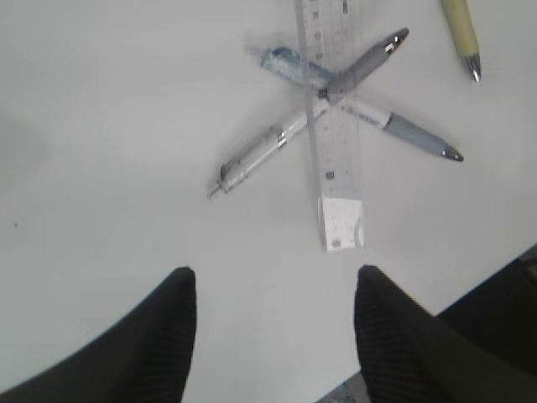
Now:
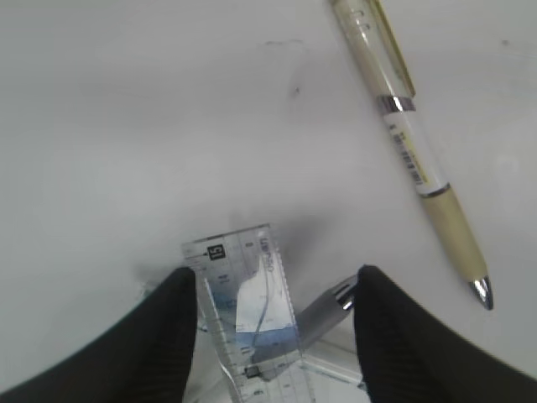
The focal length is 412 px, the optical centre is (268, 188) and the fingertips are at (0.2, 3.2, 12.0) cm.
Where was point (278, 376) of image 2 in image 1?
[337, 102]
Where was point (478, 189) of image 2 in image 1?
out of view
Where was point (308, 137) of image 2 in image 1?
out of view
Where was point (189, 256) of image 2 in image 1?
out of view
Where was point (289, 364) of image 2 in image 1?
[345, 93]
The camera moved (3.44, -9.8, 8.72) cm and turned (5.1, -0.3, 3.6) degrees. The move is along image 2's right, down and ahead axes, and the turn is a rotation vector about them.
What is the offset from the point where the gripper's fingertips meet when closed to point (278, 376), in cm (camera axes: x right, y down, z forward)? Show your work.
Same point in image 1: (337, 102)
Lens distortion: small
Without the rotation = (337, 102) rotated by (-5.1, 0.3, -3.6) degrees = (334, 135)
Parallax in y = 135 - 376 = -241 px
Pixels from centre = 135 - 188 = -53 px
Depth = (focal length * move down - pixels from centre * move ahead) / parallax = (412 * (-9.8) - (-53) * 8.72) / (-241) = (-4037.6 - (-462.16)) / (-241) = -3575.44 / (-241) = 14.8 cm
Right of the camera = (x - centre x) * depth / focal length = (278 - 268) * 14.8 / 412 = 0.4 cm
Down from the camera = (y - centre y) * depth / focal length = (376 - 188) * 14.8 / 412 = 6.8 cm
From the fingertips = (right, down, depth) - fingertips = (0.4, 6.8, 14.8) - (0.2, 3.2, 12.0) = (0.2, 3.6, 2.8) cm
Between the fingers? no
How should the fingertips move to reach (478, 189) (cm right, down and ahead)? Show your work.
Same point in image 1: out of view, so can't triangulate
Depth ~ 16.2 cm
Right of the camera = (x - centre x) * depth / focal length = (478 - 268) * 16.2 / 412 = 8.3 cm
Down from the camera = (y - centre y) * depth / focal length = (189 - 188) * 16.2 / 412 = 0.0 cm
From the fingertips = (right, down, depth) - fingertips = (8.3, 0.0, 16.2) - (0.2, 3.2, 12.0) = (8.1, -3.2, 4.2) cm
Between the fingers? no
